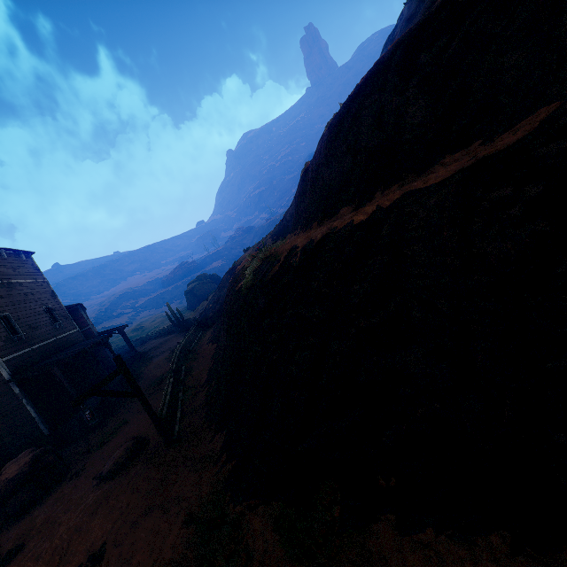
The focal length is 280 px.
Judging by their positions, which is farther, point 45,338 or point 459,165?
point 45,338

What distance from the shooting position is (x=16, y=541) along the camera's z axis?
7.87 meters

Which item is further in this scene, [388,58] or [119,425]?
[119,425]

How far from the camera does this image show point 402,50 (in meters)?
6.38

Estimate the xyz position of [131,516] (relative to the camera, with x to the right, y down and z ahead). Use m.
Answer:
(-3.33, 5.10, 6.21)

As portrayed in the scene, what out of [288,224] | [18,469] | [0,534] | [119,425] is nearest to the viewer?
[0,534]

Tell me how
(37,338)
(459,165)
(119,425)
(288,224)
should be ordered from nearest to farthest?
(459,165)
(119,425)
(37,338)
(288,224)

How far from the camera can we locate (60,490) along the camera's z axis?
9422 mm

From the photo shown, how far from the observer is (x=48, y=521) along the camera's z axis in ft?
26.4

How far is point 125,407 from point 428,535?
15.4 metres

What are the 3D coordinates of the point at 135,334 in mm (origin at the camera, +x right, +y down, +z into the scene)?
(-29772, 10281, 57219)

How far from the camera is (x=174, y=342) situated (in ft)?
84.1

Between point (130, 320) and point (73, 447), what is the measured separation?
2545 inches

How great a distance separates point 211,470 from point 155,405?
7.68m

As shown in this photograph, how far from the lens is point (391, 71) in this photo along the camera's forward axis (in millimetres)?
6559

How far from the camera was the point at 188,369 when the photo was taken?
15.0m

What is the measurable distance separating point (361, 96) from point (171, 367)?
12.8 metres

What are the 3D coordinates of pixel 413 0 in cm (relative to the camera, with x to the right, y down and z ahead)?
(1112, -2424, 2428)

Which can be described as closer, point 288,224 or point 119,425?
point 119,425

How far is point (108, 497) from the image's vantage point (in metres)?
7.36

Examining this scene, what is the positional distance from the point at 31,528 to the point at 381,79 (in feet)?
50.4

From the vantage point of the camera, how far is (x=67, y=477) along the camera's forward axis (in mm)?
10156

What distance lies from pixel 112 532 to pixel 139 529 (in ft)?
3.10
